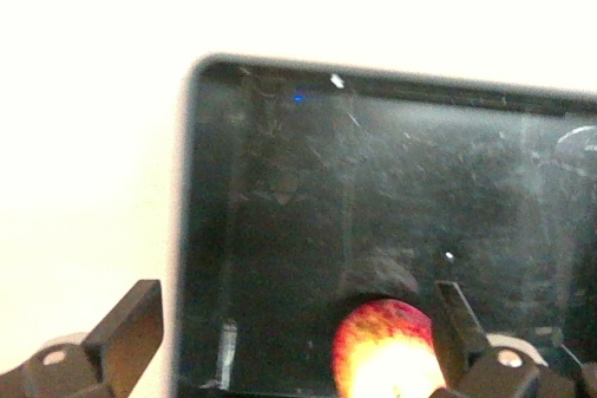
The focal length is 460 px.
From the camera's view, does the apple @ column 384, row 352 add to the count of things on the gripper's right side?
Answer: Yes
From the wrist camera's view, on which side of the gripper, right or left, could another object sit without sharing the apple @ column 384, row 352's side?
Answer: Left
